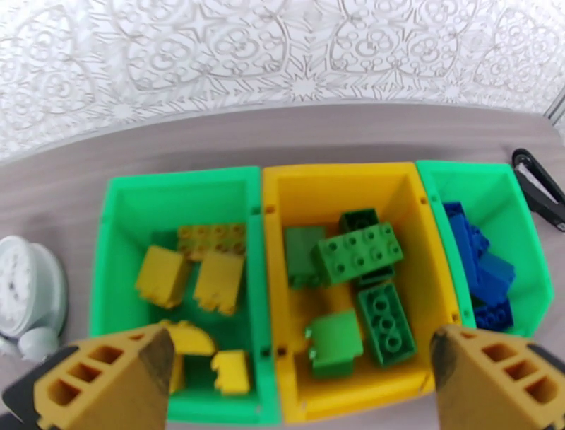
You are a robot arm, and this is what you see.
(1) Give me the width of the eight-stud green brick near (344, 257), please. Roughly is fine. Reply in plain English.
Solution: Close to 0.03 m.
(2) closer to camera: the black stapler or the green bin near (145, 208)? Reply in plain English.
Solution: Going with the green bin.
